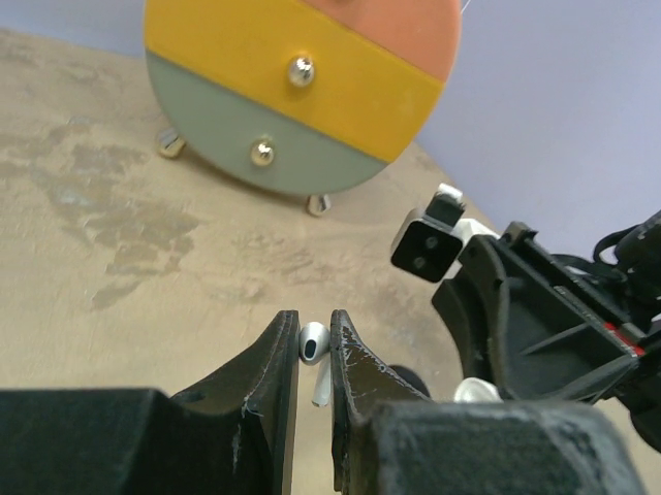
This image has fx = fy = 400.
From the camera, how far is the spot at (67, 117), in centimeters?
About 34.5 centimeters
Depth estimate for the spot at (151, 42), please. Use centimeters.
About 29.0 centimeters
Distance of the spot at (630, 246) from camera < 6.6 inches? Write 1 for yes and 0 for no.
0
